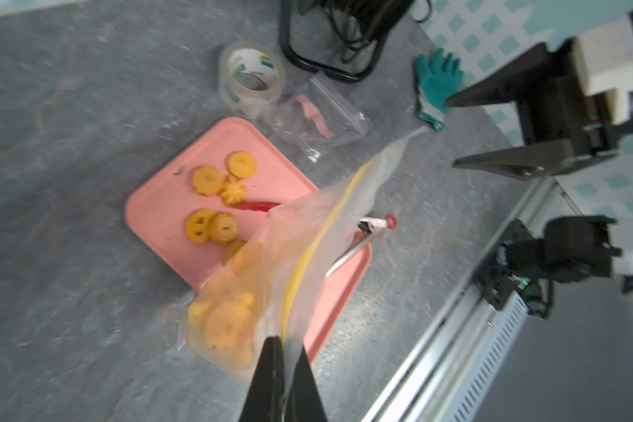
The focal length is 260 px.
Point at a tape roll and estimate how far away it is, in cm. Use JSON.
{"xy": [249, 65], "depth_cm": 43.3}
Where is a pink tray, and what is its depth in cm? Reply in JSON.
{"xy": [160, 206], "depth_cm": 34.0}
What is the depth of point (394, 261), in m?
0.428
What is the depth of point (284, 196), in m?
0.399
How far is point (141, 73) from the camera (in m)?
0.389
